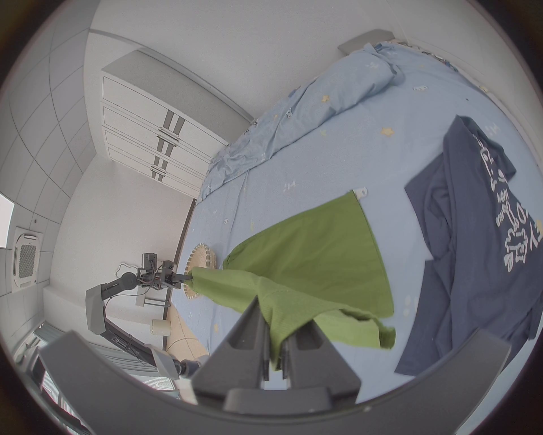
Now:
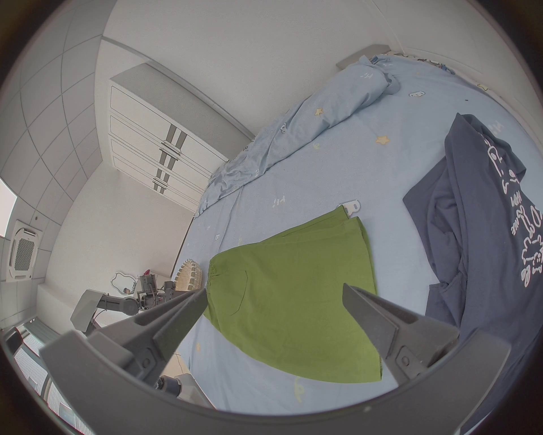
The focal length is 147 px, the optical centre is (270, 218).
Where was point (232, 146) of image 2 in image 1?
[232, 130]
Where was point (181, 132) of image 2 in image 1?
[179, 117]
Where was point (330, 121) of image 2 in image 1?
[336, 108]
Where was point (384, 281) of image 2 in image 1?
[388, 256]
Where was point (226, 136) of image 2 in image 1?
[225, 119]
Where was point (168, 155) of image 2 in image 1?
[166, 141]
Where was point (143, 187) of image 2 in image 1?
[141, 176]
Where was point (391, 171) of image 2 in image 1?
[395, 162]
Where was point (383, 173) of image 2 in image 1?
[388, 163]
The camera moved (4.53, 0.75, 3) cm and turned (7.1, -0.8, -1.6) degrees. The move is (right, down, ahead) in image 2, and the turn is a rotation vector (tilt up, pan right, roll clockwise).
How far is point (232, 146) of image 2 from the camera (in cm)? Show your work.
In image 1: (232, 130)
Lens distortion: too large to triangulate
Estimated depth ~ 141.9 cm
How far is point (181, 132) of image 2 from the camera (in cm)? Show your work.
In image 1: (179, 117)
Lens distortion: too large to triangulate
Estimated depth ~ 110.5 cm
